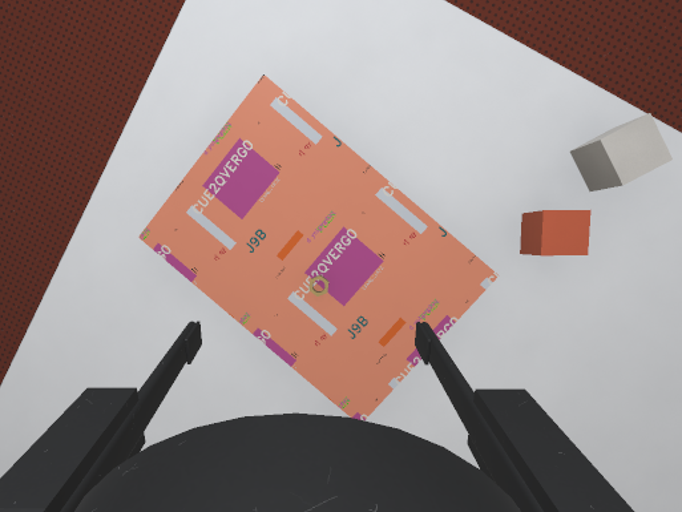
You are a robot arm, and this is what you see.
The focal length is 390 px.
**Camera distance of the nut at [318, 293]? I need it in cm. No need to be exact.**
The nut at [318, 293] is at a depth of 26 cm.

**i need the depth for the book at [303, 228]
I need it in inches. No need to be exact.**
Looking through the camera, the book at [303, 228] is about 11 in away.

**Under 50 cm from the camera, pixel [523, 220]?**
yes

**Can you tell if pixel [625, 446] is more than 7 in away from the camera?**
yes

